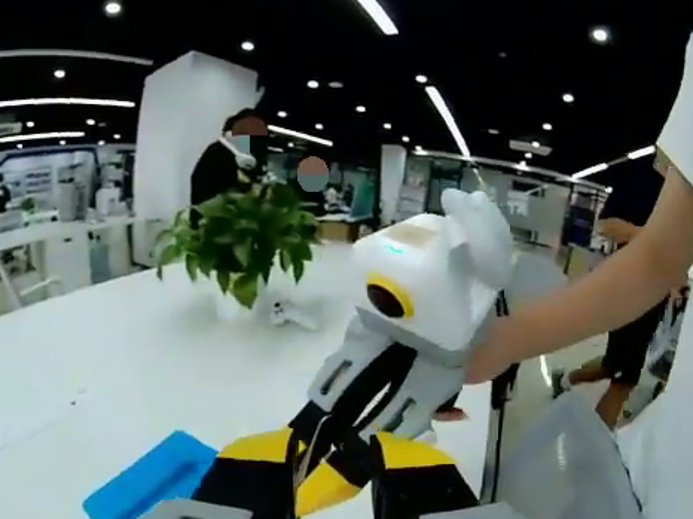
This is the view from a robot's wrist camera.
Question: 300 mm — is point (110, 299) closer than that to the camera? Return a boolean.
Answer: False

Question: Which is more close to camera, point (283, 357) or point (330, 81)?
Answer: point (283, 357)

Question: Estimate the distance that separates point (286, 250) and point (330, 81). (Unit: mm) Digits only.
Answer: 4295

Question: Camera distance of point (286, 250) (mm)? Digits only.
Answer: 664

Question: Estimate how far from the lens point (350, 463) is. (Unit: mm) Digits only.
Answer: 136

